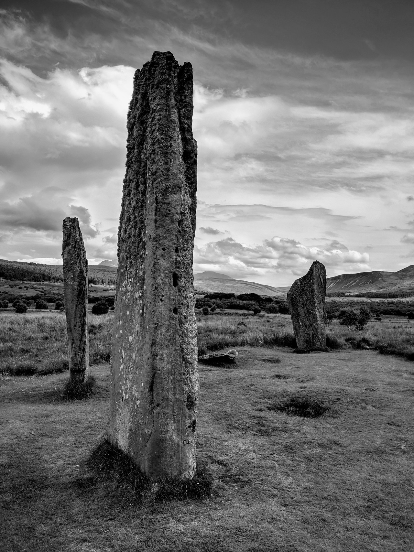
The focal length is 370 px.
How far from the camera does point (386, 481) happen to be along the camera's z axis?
454 cm

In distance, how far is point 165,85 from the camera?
4918 millimetres

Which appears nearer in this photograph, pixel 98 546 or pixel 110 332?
pixel 98 546

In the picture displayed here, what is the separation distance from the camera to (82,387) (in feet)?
29.5

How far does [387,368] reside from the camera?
1143 cm

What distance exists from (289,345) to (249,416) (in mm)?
10002

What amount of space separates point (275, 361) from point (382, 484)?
8188 millimetres

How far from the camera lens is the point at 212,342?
15625 millimetres

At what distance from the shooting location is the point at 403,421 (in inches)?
257

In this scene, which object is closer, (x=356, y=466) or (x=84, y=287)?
(x=356, y=466)

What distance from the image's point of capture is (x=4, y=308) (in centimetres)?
3634

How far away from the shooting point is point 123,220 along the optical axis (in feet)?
18.1

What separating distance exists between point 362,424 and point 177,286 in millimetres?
4413

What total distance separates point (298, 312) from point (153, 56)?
40.4 feet

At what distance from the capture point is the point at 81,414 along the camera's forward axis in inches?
281

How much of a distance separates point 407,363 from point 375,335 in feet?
21.3

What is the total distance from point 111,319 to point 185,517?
20.4 metres

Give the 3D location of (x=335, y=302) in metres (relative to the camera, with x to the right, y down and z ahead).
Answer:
(26.12, 5.44, 74.69)

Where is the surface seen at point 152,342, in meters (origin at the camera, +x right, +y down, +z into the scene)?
(-0.65, 0.79, 4.35)

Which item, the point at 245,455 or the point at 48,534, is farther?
the point at 245,455

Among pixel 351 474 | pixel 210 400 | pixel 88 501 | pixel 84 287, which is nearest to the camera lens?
pixel 88 501

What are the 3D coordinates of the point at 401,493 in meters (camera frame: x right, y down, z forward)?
(2.24, 2.51, 4.24)

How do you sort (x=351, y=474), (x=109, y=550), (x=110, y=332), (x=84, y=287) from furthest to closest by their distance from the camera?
(x=110, y=332)
(x=84, y=287)
(x=351, y=474)
(x=109, y=550)
